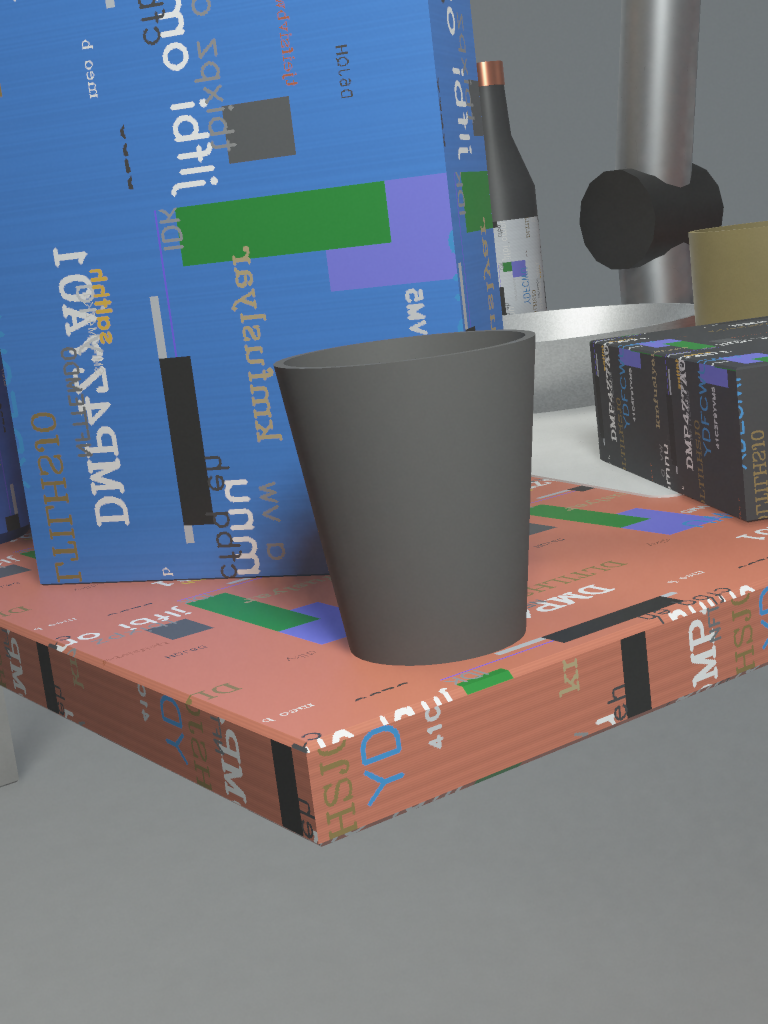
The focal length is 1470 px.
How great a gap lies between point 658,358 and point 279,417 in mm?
172

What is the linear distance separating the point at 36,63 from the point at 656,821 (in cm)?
200.1

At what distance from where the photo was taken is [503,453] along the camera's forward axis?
0.419 m

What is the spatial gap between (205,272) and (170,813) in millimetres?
2195

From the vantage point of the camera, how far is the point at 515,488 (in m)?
0.427

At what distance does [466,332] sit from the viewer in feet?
1.533

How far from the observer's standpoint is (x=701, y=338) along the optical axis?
0.652m

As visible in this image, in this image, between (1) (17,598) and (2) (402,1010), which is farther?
(2) (402,1010)

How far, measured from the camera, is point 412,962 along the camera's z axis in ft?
6.556

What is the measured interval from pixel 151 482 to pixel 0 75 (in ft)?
0.531

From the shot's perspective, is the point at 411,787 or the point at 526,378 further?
the point at 526,378

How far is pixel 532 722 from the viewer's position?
16.56 inches

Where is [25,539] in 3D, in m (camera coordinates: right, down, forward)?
(-0.170, 0.013, 0.697)

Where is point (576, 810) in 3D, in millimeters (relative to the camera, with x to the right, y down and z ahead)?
(318, 493, 2425)

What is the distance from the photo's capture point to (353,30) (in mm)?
503

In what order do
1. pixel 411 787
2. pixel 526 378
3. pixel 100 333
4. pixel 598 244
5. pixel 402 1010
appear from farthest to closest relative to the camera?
pixel 402 1010
pixel 598 244
pixel 100 333
pixel 526 378
pixel 411 787

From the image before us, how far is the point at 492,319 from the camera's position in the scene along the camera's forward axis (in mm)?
554

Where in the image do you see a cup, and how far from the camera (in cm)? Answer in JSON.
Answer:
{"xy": [420, 487], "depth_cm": 41.2}
